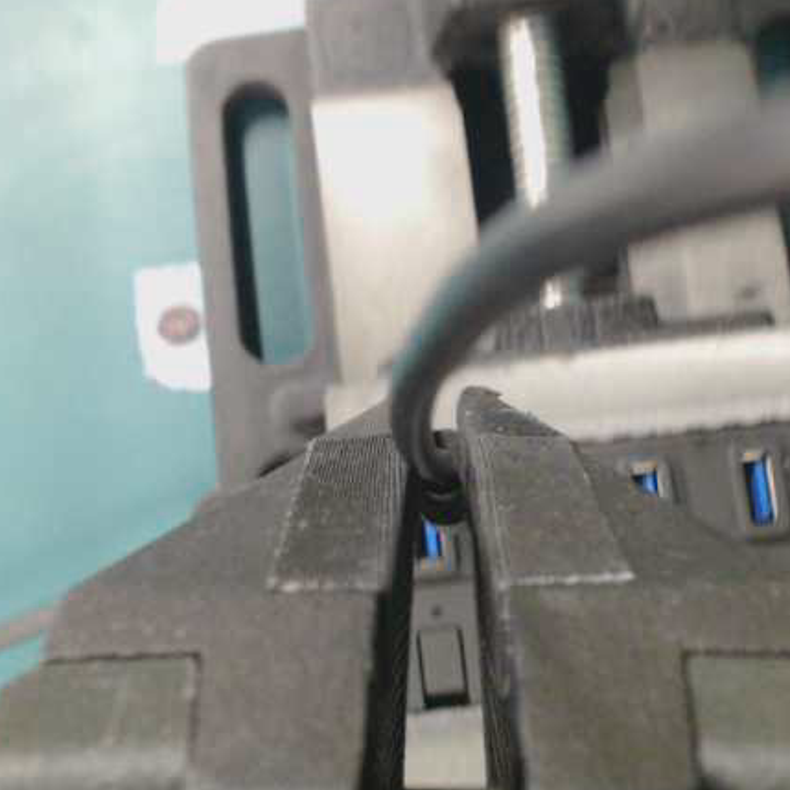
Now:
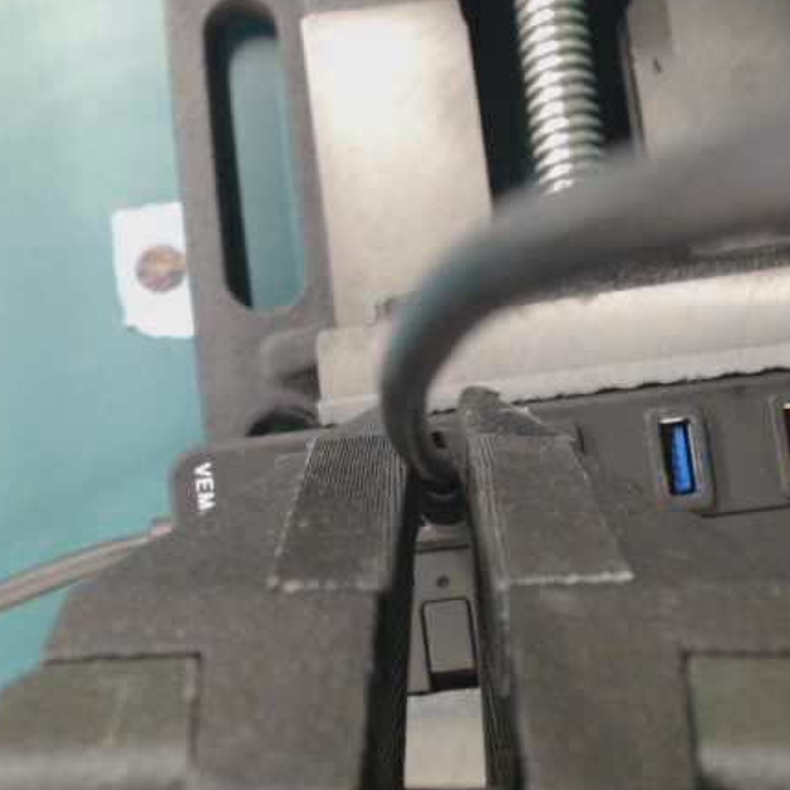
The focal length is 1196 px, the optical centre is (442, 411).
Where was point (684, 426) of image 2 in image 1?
[653, 474]
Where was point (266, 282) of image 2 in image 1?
[276, 339]
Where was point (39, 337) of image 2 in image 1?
[67, 387]
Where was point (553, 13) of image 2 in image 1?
[538, 96]
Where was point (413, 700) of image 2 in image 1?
[410, 716]
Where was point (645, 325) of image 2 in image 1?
[619, 382]
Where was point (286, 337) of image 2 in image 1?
[294, 390]
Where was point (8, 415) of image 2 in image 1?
[36, 458]
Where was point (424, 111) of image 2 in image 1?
[422, 187]
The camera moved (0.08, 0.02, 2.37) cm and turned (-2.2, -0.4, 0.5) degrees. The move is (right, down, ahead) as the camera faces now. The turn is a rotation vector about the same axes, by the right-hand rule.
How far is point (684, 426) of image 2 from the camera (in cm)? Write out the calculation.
Same point in image 1: (653, 474)
Lens distortion: small
With the camera's turn undone = (653, 474) rotated by (2.2, 0.4, -0.5) degrees = (662, 426)
Shift in x = 662 - 684 = -22 px
Pixels from centre = 662 - 442 = 220 px
Depth = (focal length · move right - pixels from centre · move ahead) / shift = (1196 · 0.08 - 220 · 2.37) / (-22) = (95.68 - 521.4) / (-22) = -425.72 / (-22) = 19.4 cm
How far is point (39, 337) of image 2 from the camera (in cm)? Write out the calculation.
Same point in image 1: (67, 387)
Lens distortion: small
With the camera's turn undone = (67, 387) rotated by (2.2, 0.4, -0.5) degrees = (75, 344)
Shift in x = 75 - 39 = 36 px
Pixels from centre = 75 - 442 = -367 px
Depth = (focal length · move right - pixels from centre · move ahead) / shift = (1196 · 0.08 - (-367) · 2.37) / 36 = (95.68 - (-869.79)) / 36 = 965.47 / 36 = 26.8 cm
